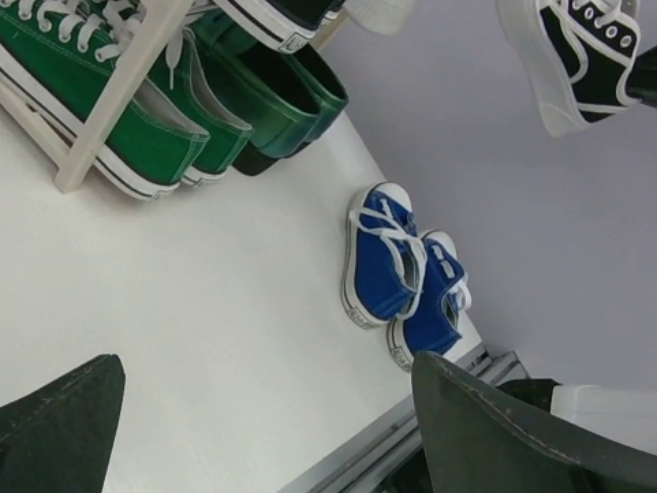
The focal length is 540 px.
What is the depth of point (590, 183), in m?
0.699
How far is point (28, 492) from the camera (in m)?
0.092
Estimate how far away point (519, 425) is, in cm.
9.1
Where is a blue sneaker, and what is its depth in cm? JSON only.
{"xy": [384, 271], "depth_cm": 58.8}
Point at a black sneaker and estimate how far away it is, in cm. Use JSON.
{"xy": [570, 25], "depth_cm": 45.2}
